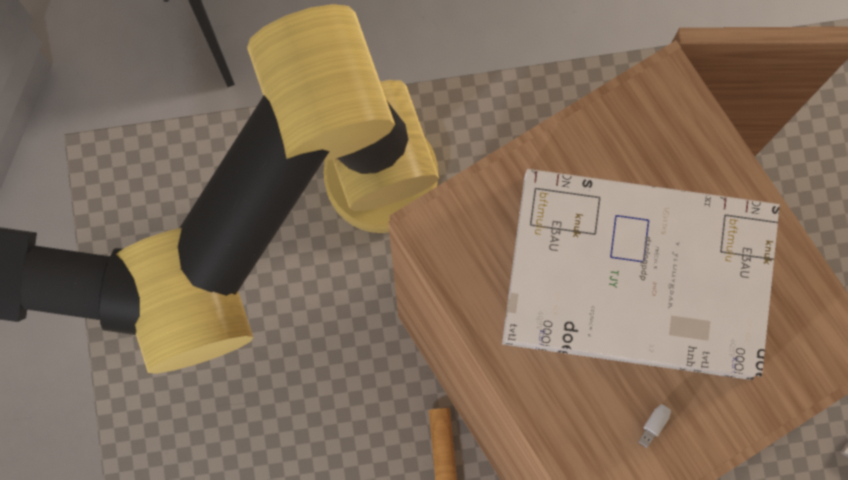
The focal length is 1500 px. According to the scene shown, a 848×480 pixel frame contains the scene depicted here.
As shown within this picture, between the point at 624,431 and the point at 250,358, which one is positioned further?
the point at 250,358

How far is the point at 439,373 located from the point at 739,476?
382 mm

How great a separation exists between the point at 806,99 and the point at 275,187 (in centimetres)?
50.0

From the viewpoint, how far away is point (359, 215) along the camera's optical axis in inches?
69.87

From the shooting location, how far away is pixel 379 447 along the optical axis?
1761 mm

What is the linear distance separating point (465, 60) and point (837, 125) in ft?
3.110

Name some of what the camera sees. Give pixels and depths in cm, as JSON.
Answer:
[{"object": "plug", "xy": [655, 425], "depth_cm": 116.0}]

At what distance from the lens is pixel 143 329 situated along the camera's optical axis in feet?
4.568

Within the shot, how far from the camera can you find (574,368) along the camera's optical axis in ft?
3.872

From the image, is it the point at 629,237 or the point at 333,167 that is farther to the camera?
the point at 333,167

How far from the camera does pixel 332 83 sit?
131.6cm

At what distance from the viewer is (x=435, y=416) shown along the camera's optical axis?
1744mm

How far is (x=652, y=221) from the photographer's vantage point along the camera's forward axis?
1170mm

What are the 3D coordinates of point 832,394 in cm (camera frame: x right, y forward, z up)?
(32.0, 117.7, -12.1)

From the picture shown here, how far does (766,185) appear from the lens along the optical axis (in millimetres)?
1207

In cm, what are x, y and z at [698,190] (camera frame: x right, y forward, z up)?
(22.1, 120.6, 4.0)

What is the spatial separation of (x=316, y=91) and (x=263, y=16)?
139.5 cm

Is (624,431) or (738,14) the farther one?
(738,14)
